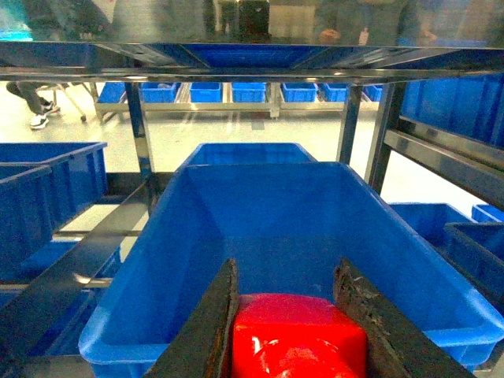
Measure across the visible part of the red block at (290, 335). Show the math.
Actual size: about 3.1 cm
Endpoints: (233, 335), (365, 335)
Apparent size = 365 - 233 = 132 px
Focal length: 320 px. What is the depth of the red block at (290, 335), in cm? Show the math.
Depth = focal length * actual size / apparent size = 320 * 3.1 / 132 = 7.5 cm
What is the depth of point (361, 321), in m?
0.075
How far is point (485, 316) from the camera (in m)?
0.253
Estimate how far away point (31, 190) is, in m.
0.642
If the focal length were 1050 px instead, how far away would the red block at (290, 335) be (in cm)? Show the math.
Depth = focal length * actual size / apparent size = 1050 * 3.1 / 132 = 24.7 cm
